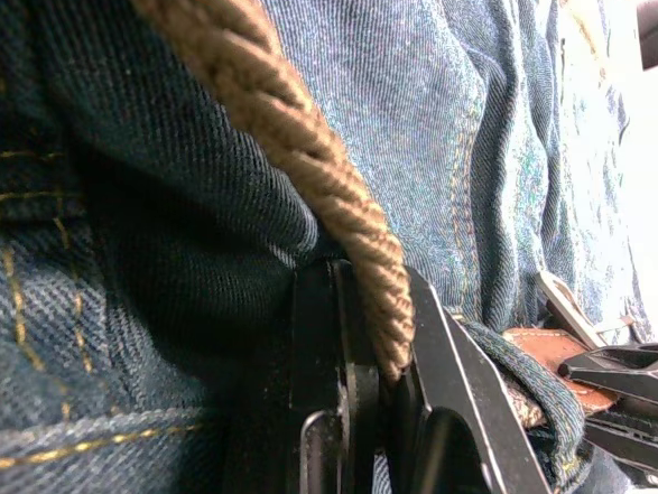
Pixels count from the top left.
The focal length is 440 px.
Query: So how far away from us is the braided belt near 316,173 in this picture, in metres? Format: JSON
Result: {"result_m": 0.055}
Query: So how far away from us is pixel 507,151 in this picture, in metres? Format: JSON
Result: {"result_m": 0.146}
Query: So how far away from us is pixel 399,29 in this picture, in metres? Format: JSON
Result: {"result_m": 0.100}
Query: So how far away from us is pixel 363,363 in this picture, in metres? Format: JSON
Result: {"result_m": 0.062}
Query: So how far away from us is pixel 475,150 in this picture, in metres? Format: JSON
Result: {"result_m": 0.141}
